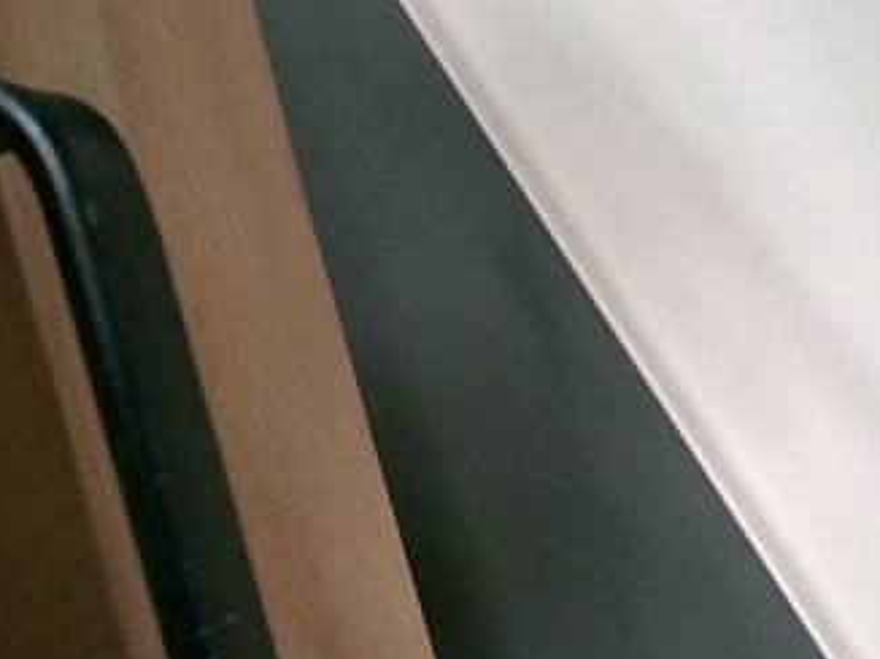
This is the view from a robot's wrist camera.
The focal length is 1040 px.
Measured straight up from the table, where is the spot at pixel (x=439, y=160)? around 0.0 centimetres
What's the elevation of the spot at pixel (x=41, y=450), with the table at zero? around 25.0 centimetres
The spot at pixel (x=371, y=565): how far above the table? around 17.1 centimetres
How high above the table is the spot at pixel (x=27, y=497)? around 25.4 centimetres
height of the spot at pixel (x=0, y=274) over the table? around 24.8 centimetres
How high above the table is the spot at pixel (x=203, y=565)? around 26.0 centimetres
